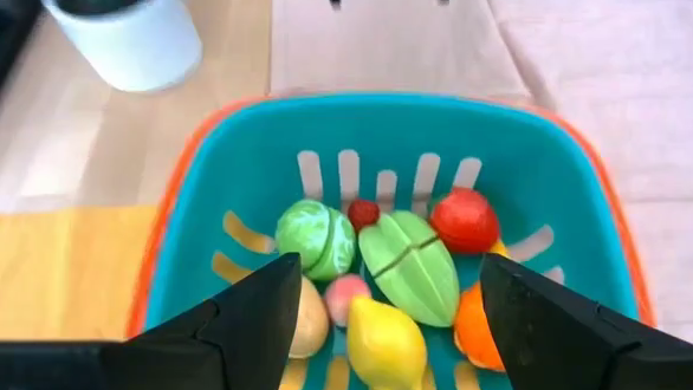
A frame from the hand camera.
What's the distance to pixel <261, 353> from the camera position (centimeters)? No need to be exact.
7 centimeters, roughly.
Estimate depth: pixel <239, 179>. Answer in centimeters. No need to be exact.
It's roughly 23 centimeters from the lens.
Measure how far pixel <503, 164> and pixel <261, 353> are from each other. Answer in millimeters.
Close to 203 millimeters.
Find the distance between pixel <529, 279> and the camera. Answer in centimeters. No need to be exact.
Somewhere near 9 centimeters.
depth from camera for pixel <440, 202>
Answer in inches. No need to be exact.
About 10 inches.
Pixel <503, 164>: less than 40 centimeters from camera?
Yes
